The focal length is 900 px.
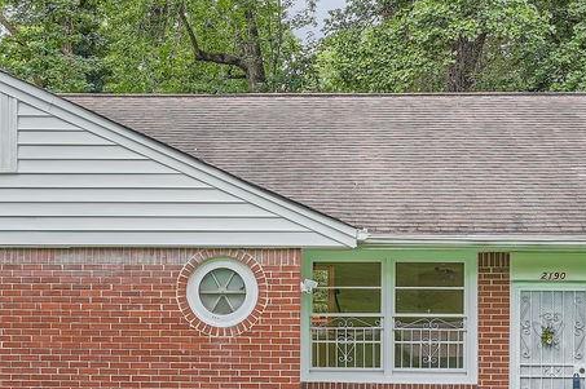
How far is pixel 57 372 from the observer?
9.69 m

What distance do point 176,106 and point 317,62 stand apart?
857cm

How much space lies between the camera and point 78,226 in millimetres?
9850

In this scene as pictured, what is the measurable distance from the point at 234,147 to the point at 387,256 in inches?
124

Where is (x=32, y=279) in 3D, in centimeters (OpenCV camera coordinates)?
(-290, 95, 981)

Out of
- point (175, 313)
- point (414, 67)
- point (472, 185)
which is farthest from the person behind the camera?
point (414, 67)

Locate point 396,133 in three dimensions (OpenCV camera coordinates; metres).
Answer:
(1.55, -0.90, 13.90)

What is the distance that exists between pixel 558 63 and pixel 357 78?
175 inches

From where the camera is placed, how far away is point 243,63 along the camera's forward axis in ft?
91.7

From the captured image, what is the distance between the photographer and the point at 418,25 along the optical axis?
68.0ft

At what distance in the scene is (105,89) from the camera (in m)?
25.6

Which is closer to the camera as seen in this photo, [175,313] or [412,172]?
[175,313]

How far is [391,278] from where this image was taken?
11.5m

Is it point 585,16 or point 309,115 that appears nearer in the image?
point 309,115

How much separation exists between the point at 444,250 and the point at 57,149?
487cm

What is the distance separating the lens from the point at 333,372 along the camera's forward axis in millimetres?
11212

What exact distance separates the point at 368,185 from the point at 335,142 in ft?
5.15

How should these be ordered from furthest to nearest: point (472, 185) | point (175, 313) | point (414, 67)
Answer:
point (414, 67)
point (472, 185)
point (175, 313)

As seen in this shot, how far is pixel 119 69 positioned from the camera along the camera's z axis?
24.3 meters

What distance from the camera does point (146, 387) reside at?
972 centimetres

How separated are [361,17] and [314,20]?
15.9 feet

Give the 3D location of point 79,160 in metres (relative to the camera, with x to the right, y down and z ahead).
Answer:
(-2.37, -0.37, 9.92)

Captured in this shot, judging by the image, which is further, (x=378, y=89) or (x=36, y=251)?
(x=378, y=89)
